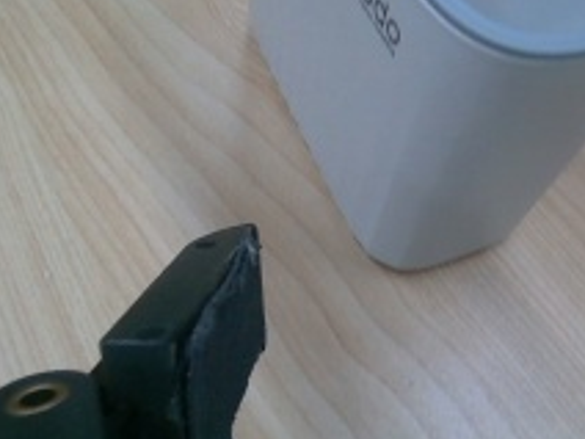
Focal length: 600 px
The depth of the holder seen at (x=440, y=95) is 134 mm.
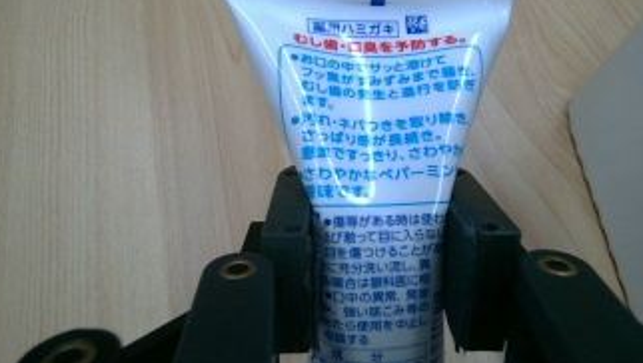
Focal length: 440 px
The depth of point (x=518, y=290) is 68 mm.
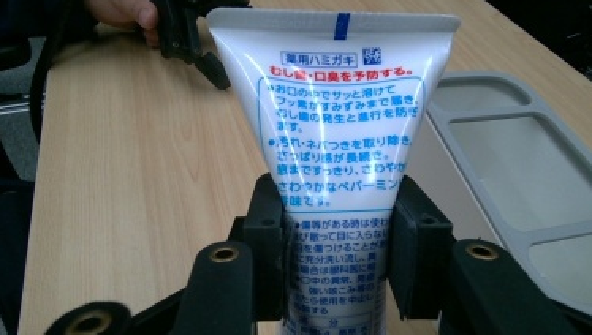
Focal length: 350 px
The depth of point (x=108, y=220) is 269 mm.
